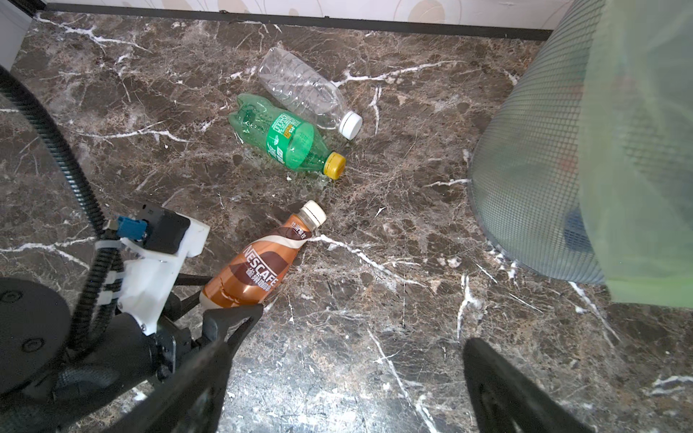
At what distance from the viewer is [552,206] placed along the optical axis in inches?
7.91

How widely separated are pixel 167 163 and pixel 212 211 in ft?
0.359

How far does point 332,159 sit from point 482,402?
0.836 ft

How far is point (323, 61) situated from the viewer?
37.7 centimetres

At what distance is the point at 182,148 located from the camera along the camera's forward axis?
374 mm

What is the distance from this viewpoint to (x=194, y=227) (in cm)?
21.0

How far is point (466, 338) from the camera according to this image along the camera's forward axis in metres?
0.287

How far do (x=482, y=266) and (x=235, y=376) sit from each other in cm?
33.5

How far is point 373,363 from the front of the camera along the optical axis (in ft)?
0.958

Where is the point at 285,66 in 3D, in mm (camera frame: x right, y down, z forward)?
(-82, -188, 329)

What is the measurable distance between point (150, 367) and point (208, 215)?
0.196m

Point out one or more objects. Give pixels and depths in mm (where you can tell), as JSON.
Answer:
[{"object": "brown bottle", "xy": [251, 275], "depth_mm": 267}, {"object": "clear bottle", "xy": [304, 94]}, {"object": "green bottle", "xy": [292, 144], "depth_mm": 292}]

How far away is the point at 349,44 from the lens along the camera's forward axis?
1.239 feet

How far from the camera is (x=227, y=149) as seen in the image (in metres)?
0.366

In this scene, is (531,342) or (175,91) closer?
(531,342)

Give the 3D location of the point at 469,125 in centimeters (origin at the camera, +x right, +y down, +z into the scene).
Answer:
(17.0, -11.6, 33.4)

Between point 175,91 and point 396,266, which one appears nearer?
point 396,266

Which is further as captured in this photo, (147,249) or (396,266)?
(396,266)
